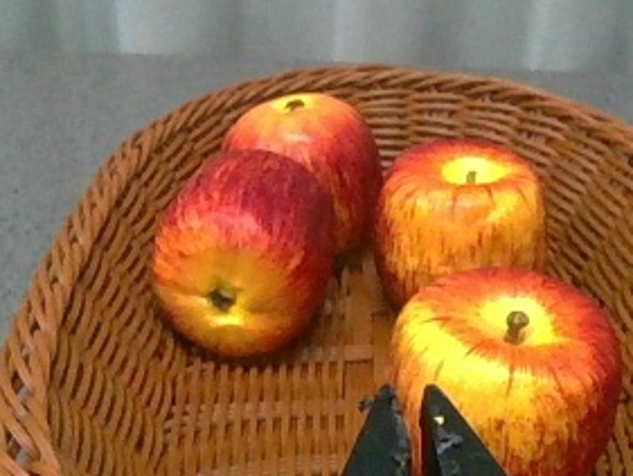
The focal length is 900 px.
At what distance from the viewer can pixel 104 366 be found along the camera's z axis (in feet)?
0.95

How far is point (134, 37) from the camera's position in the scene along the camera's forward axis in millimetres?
668

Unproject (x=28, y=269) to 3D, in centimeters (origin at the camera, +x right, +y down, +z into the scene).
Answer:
(-13.2, 1.4, 41.0)

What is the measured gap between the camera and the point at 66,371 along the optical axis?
0.872ft

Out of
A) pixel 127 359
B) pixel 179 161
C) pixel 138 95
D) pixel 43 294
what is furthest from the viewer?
pixel 138 95

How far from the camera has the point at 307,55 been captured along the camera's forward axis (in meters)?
0.68

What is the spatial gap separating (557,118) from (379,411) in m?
0.35

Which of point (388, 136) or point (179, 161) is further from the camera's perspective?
point (388, 136)

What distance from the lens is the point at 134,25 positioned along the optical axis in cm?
66.4

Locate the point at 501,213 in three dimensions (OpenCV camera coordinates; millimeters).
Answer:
(66, -9, 324)

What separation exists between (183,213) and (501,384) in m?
0.13

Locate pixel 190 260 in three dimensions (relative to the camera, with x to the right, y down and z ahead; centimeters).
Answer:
(-4.3, 0.8, 31.1)

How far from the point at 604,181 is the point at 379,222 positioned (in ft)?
0.36

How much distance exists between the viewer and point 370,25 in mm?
654

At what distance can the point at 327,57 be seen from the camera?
66.9 cm

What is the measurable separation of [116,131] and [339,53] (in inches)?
7.69

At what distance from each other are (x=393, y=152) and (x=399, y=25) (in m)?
0.24

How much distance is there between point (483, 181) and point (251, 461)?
0.429 ft

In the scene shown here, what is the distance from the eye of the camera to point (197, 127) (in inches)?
16.07

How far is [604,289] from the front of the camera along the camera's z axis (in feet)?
1.21

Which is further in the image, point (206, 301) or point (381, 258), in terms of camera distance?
point (381, 258)

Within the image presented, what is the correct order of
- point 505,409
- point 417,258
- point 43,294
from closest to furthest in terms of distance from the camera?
point 505,409 → point 43,294 → point 417,258

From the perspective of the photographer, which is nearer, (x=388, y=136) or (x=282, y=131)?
(x=282, y=131)
